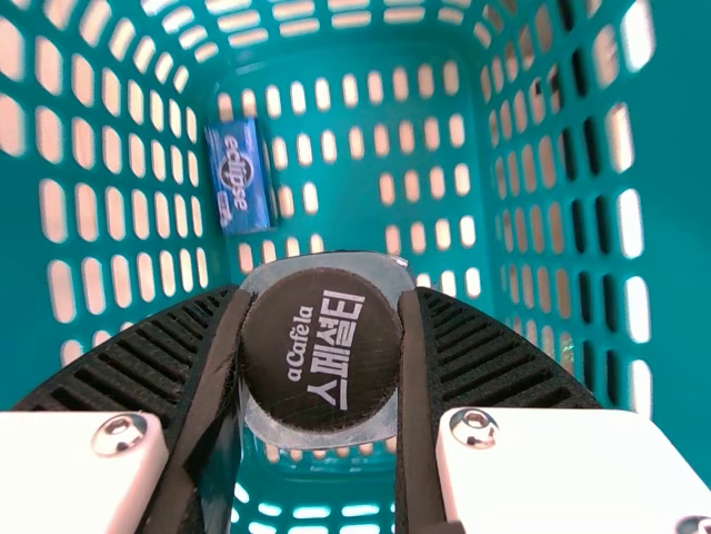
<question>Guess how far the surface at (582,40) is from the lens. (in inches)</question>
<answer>7.0 in</answer>
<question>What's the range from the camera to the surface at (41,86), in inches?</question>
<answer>7.0 in</answer>
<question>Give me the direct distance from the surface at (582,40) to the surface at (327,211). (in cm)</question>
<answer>18.8 cm</answer>
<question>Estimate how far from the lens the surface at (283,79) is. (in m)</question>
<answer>0.309 m</answer>
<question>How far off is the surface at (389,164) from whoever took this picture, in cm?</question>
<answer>31.1 cm</answer>
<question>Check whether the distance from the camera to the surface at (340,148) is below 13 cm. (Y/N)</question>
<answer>N</answer>
